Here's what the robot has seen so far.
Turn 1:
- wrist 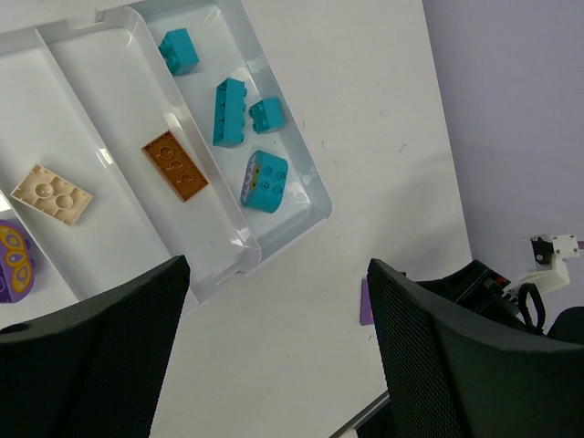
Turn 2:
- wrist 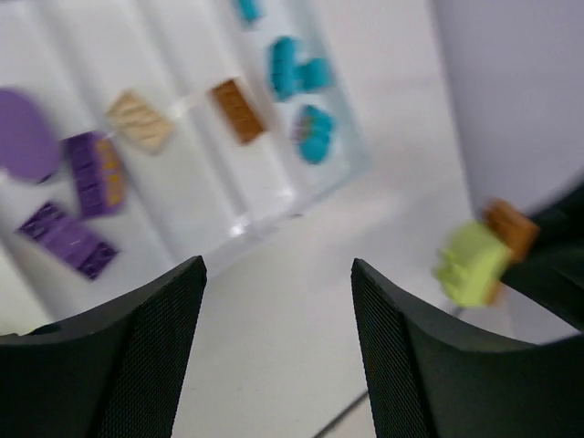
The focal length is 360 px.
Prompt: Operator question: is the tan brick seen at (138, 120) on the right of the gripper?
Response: No.

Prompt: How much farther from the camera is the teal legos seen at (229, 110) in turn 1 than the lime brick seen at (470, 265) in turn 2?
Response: 13.4 cm.

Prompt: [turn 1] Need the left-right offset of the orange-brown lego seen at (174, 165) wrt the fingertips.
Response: Left 11.0 cm.

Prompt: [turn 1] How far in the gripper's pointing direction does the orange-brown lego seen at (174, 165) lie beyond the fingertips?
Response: 18.1 cm.

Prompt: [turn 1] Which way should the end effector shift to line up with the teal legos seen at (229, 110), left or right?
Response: Left.

